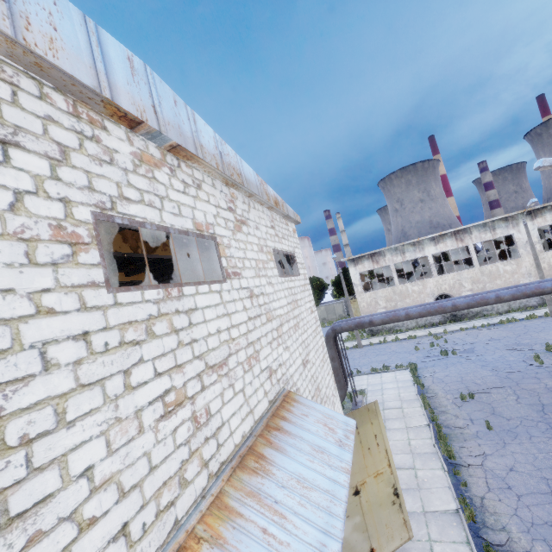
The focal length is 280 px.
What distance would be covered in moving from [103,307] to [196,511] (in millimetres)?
2931

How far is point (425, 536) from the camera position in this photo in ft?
26.4

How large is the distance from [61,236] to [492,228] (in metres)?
36.9

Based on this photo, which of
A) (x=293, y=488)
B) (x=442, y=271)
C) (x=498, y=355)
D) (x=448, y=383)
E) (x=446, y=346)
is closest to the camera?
(x=293, y=488)

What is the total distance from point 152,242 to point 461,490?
45.7ft

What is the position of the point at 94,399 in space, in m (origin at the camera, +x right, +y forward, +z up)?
(-1.88, 2.86, -1.28)

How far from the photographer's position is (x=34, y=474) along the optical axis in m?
2.28

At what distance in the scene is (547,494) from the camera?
27.6ft

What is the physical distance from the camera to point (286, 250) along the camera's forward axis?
1106 cm

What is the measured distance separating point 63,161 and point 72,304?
170cm

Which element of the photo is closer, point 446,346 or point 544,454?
point 544,454

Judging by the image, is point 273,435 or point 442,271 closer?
point 273,435

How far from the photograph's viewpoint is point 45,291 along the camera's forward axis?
2.70 metres

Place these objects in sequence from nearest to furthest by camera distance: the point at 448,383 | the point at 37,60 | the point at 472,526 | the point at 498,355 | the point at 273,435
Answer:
the point at 37,60
the point at 273,435
the point at 472,526
the point at 448,383
the point at 498,355

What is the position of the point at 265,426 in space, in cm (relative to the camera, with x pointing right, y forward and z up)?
(-22, 567, -309)

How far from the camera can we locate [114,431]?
296cm

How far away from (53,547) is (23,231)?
9.04 feet

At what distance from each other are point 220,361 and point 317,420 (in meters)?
2.97

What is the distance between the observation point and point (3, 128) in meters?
2.71

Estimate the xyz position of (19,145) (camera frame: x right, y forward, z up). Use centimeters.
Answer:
(-262, 281, 133)

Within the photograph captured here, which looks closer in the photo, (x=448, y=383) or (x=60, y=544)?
(x=60, y=544)

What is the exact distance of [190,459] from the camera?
151 inches

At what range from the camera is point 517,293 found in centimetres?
1298
